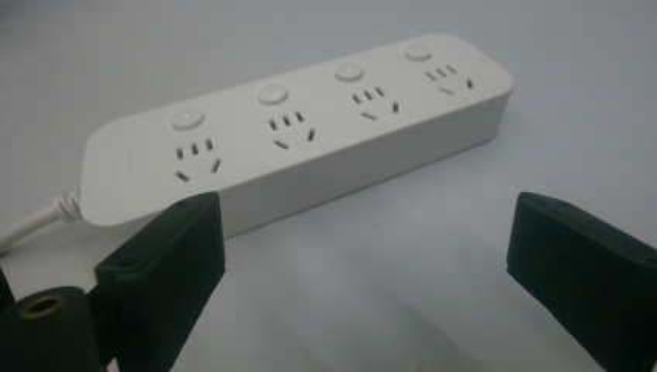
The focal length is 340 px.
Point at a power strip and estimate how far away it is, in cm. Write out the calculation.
Location: (284, 141)
Edges: (81, 202), (510, 85)
Size in pixels = sqrt((510 - 81)^2 + (202 - 85)^2) = 445 px
Actual size: about 19.6 cm
Distance = focal length * actual size / size in pixels = 340 * 19.6 / 445 = 15.0 cm
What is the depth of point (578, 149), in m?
0.18
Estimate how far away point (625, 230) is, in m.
0.15
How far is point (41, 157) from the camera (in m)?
0.19
